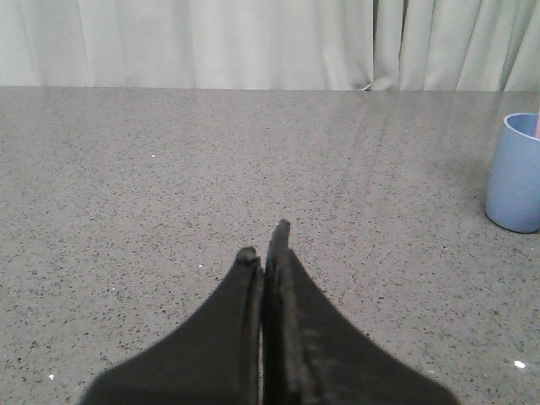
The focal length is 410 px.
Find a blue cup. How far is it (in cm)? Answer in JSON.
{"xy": [515, 173], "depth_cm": 39.5}
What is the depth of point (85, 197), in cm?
45.0
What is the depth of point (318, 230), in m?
0.414
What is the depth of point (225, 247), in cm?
38.7
